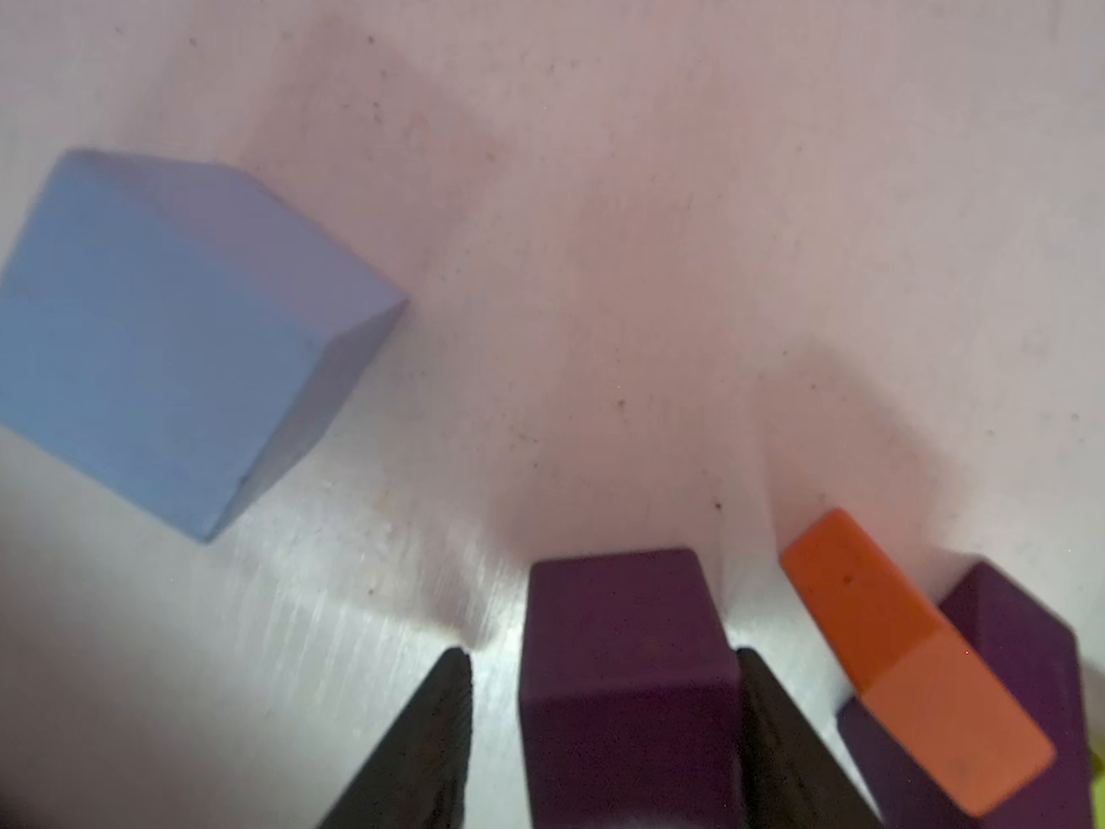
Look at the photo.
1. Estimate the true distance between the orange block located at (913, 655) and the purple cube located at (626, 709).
approx 0.038 m
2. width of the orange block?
0.015 m or so.
